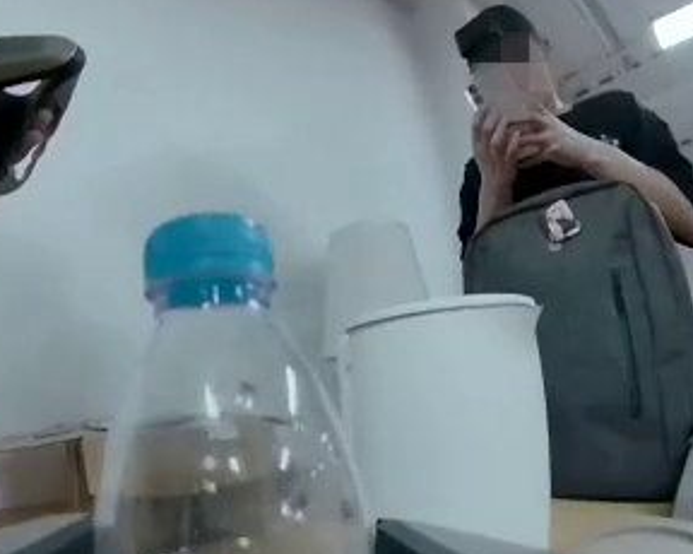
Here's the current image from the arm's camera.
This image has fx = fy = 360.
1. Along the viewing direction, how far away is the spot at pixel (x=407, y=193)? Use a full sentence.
The spot at pixel (x=407, y=193) appears at a camera distance of 1.187 metres.
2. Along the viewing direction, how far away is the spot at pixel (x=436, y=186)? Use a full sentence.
The spot at pixel (x=436, y=186) appears at a camera distance of 1.323 metres.
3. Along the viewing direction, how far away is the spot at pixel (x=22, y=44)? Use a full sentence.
The spot at pixel (x=22, y=44) appears at a camera distance of 0.170 metres.
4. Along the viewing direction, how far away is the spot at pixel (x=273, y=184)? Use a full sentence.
The spot at pixel (x=273, y=184) appears at a camera distance of 0.843 metres.
